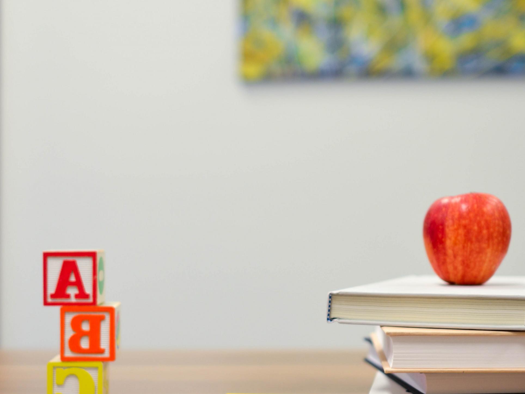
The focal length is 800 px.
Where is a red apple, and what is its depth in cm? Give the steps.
Location: (467, 237)
Edge pixels: (451, 282), (482, 192)
Size in the image = √((482 - 451)² + (282 - 192)²) = 95 px
True size ≈ 8.8 cm
Distance = focal length × true size / size in the image = 800 × 8.8 / 95 = 74.1 cm
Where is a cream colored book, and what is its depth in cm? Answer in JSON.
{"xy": [453, 303], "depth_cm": 61.8}
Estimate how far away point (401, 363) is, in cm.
60.0
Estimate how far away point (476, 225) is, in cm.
73.1
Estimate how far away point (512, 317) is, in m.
0.606
